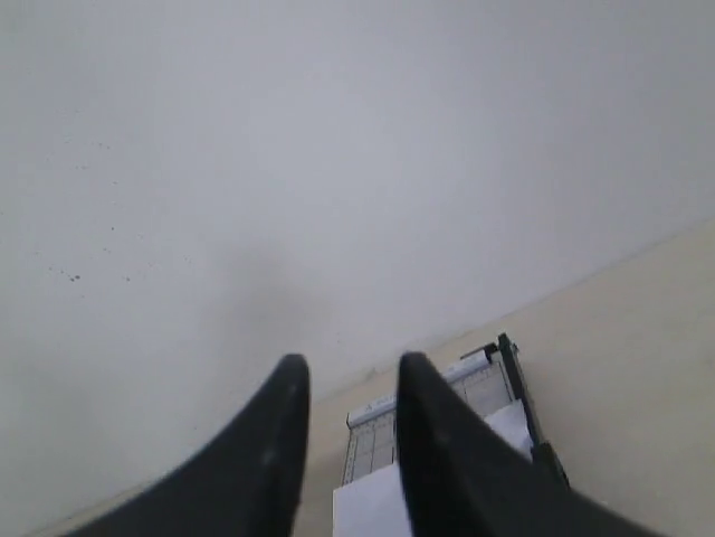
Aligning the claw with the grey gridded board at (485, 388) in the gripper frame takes 0.125 meters to the right and 0.234 meters down.
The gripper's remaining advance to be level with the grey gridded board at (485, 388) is 0.334 meters.
